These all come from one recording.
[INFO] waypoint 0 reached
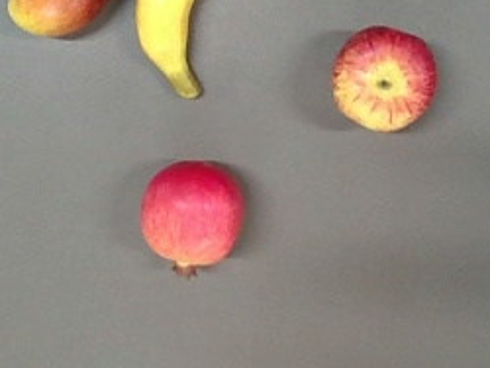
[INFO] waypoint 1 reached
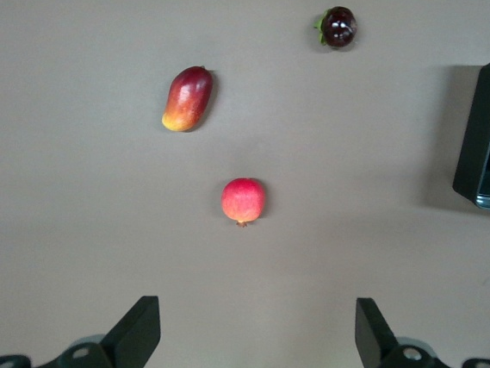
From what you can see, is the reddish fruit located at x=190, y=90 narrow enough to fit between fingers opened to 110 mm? yes
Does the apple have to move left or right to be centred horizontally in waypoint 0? left
